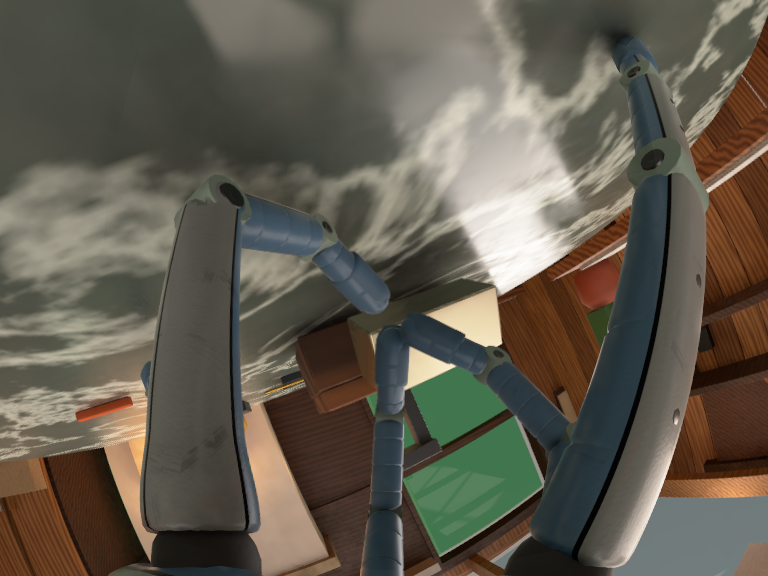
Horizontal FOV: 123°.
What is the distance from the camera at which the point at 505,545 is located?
10.162 feet

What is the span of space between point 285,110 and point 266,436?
2.857 meters

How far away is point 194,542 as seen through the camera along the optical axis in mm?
30

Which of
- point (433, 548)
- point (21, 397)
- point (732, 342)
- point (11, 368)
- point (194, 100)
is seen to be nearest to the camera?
point (194, 100)

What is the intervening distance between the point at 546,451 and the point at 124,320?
0.639ft

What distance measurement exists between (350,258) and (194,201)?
66 millimetres

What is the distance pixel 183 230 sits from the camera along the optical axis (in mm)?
63

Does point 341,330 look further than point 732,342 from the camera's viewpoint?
No

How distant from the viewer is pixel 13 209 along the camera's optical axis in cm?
5.6

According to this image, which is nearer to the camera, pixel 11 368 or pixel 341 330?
pixel 11 368

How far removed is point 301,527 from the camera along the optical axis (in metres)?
2.316

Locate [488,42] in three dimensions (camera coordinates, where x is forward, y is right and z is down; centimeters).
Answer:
(8.1, 2.9, -6.9)

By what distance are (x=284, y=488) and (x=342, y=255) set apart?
286.6 centimetres

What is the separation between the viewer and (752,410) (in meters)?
1.687

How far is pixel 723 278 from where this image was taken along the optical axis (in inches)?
74.36

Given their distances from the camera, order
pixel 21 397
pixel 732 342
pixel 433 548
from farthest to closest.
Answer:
pixel 433 548
pixel 732 342
pixel 21 397

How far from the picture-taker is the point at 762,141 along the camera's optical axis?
0.746 m

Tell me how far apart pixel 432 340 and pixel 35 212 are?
144 mm

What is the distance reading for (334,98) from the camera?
3.32 inches

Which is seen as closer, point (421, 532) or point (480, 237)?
point (480, 237)

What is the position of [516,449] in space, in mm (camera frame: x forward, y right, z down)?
(3913, 1635, 1993)

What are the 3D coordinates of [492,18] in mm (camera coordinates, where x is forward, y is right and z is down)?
(73, 29, -71)

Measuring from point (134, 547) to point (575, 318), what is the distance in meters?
4.947
